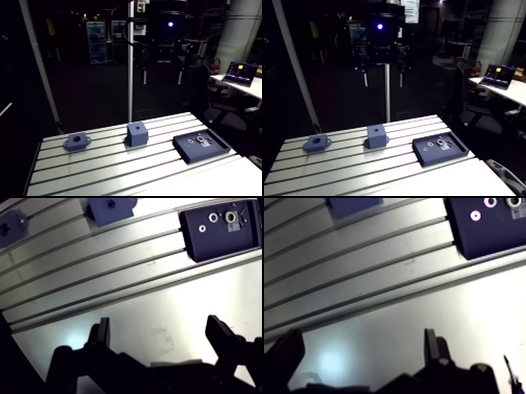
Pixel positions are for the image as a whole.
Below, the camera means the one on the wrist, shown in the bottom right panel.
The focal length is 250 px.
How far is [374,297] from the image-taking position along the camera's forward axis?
508mm

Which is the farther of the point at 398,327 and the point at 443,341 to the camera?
the point at 398,327

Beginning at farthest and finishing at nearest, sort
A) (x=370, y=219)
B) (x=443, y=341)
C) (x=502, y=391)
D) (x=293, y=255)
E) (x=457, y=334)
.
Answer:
(x=502, y=391), (x=457, y=334), (x=293, y=255), (x=370, y=219), (x=443, y=341)

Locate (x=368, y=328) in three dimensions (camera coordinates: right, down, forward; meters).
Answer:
(-0.056, 0.068, 0.521)

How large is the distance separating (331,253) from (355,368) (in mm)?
266

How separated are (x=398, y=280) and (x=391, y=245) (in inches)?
2.77

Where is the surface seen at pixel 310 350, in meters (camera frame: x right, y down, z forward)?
(-0.197, 0.126, 0.550)

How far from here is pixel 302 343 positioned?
0.169m

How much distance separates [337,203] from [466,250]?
0.237 metres

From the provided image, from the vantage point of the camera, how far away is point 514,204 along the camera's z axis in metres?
0.413

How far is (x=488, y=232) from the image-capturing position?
441 millimetres

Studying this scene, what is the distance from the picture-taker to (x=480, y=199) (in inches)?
16.52

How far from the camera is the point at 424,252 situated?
47.4 cm

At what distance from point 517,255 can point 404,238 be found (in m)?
0.229

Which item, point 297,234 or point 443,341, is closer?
point 443,341

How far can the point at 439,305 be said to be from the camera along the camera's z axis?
0.496 metres

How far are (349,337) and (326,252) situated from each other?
0.613ft

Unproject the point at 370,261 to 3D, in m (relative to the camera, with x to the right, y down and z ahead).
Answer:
(-0.048, -0.067, 0.480)

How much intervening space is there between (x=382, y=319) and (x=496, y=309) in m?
0.238

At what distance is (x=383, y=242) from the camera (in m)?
0.465

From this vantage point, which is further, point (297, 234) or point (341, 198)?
point (297, 234)

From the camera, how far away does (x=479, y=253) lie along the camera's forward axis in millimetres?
451

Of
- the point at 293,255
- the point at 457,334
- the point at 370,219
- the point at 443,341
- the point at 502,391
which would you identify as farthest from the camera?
the point at 502,391
